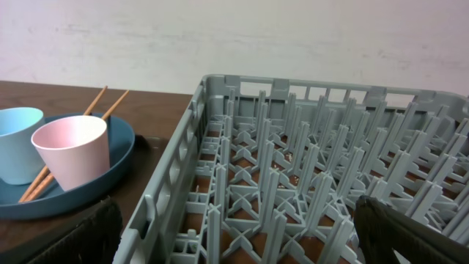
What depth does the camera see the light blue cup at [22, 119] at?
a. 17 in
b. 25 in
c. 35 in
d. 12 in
d
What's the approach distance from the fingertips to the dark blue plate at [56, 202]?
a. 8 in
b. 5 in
b
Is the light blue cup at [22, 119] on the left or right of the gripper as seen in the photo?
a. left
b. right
a
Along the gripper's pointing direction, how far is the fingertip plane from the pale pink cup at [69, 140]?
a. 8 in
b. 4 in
a
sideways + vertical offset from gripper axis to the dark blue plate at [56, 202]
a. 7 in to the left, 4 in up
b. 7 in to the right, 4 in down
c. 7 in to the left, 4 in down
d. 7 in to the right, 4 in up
c
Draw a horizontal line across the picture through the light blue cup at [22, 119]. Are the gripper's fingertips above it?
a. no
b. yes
a
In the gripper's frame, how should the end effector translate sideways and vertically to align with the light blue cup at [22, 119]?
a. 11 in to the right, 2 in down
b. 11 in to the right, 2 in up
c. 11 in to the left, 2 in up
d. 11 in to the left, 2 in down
d
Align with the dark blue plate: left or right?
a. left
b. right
a
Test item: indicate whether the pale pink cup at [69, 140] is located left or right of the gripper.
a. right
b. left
b
